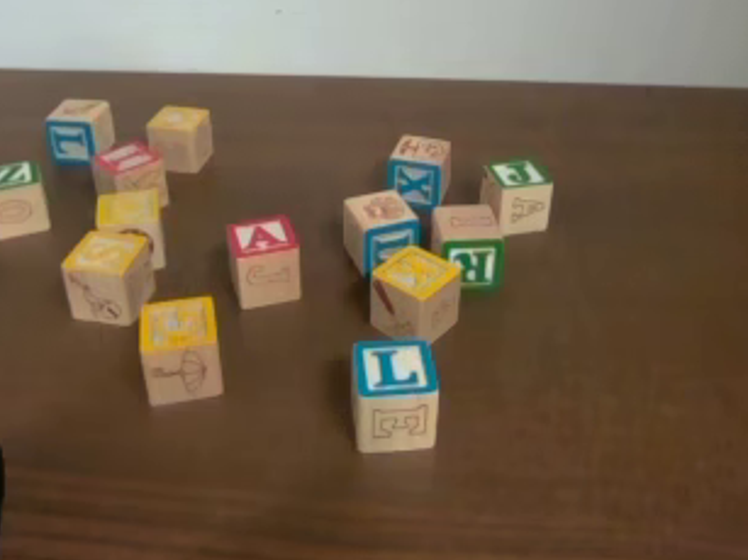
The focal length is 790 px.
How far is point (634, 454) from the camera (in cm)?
30.7
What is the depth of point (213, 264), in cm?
41.0
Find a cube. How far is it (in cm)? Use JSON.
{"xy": [264, 254], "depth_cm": 37.0}
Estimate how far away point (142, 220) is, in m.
0.391
